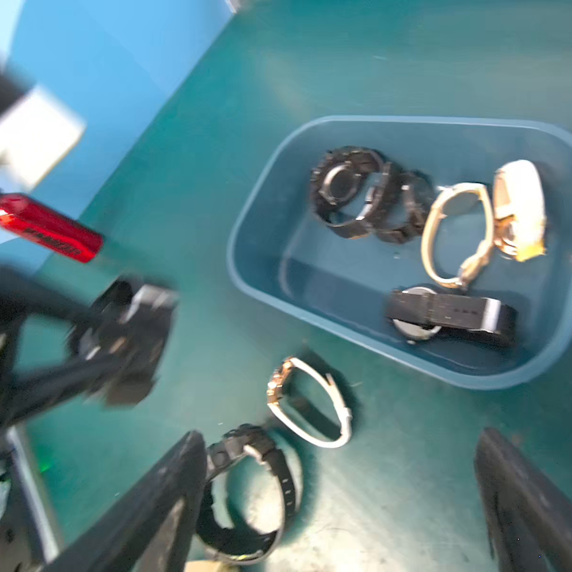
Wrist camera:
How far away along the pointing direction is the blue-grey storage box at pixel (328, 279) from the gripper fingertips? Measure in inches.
7.9 inches
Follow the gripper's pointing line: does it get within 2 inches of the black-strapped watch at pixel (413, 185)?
no
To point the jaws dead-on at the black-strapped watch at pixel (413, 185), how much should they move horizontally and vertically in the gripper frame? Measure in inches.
2.5 inches to the right, then 1.4 inches up
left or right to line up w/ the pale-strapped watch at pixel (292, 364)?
left
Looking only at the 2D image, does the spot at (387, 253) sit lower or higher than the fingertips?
higher
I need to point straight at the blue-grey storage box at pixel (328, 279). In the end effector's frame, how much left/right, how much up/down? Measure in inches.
0.2 inches to the left, then 1.8 inches down
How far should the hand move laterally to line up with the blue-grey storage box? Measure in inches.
0.2 inches to the left
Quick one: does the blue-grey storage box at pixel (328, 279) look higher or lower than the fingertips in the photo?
higher
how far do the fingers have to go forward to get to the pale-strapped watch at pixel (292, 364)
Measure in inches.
5.5 inches
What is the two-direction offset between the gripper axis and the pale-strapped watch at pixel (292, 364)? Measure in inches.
1.3 inches to the left, then 3.5 inches down
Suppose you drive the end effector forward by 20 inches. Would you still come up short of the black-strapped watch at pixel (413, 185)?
no
